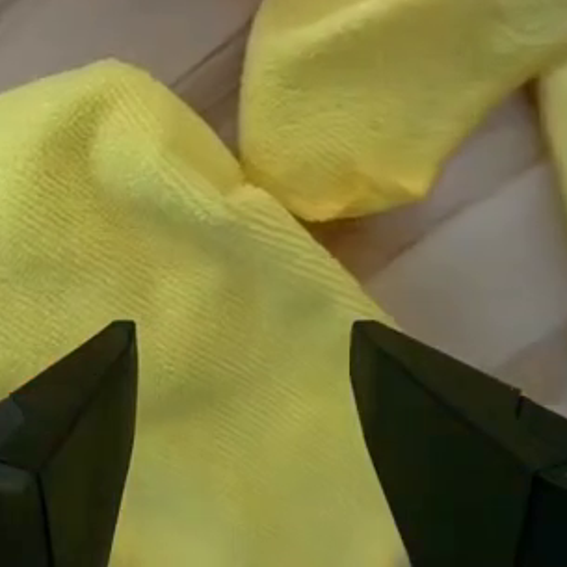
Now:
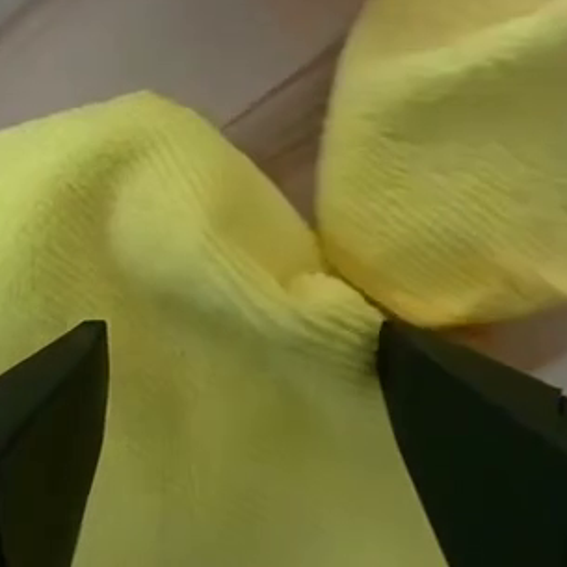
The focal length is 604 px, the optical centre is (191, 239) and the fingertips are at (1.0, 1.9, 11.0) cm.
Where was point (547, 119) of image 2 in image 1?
[389, 70]
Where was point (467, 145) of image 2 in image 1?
[339, 91]
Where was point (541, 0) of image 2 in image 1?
out of view
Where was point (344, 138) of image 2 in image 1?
[255, 89]
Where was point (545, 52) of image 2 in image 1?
[384, 23]
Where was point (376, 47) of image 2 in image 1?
[273, 24]
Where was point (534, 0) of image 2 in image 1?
out of view
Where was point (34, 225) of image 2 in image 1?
[33, 159]
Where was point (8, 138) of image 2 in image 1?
[7, 97]
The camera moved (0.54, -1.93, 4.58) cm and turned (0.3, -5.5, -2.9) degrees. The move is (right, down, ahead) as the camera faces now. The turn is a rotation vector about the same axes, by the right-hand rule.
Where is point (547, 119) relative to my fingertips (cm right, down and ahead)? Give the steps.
Match in image 1: (389, 70)
Lens distortion: small
Without the rotation = (389, 70) rotated by (-0.3, 5.5, 2.9) degrees = (464, 79)
Disparity in x = 464 − 547 = -83 px
Pixels from centre = 464 − 191 = 273 px
Depth = (focal length × move right − pixels from centre × move ahead) ÷ disparity = (604 × 0.54 − 273 × 4.58) ÷ (-83) = (326.16 − 1250.34) ÷ (-83) = -924.18 ÷ (-83) = 11.1 cm
Right of the camera = (x − centre x) × depth ÷ focal length = (547 − 191) × 11.1 ÷ 604 = 6.5 cm
Down from the camera = (y − centre y) × depth ÷ focal length = (119 − 239) × 11.1 ÷ 604 = -2.2 cm
From the fingertips = (right, down, depth) − fingertips = (6.5, -2.2, 11.1) − (1.0, 1.9, 11.0) = (5.5, -4.1, 0.1) cm
If I closed now, would that point be between the fingertips? no
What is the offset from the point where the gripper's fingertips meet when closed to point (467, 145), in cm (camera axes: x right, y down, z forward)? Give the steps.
Match in image 1: (339, 91)
Lens distortion: small
Without the rotation = (339, 91) rotated by (-0.3, 5.5, 2.9) degrees = (409, 99)
Disparity in x = 409 − 467 = -58 px
Pixels from centre = 409 − 191 = 218 px
Depth = (focal length × move right − pixels from centre × move ahead) ÷ disparity = (604 × 0.54 − 218 × 4.58) ÷ (-58) = (326.16 − 998.44) ÷ (-58) = -672.28 ÷ (-58) = 11.6 cm
Right of the camera = (x − centre x) × depth ÷ focal length = (467 − 191) × 11.6 ÷ 604 = 5.3 cm
Down from the camera = (y − centre y) × depth ÷ focal length = (145 − 239) × 11.6 ÷ 604 = -1.8 cm
From the fingertips = (right, down, depth) − fingertips = (5.3, -1.8, 11.6) − (1.0, 1.9, 11.0) = (4.3, -3.7, 0.6) cm
If I closed now, would that point be between the fingertips? no
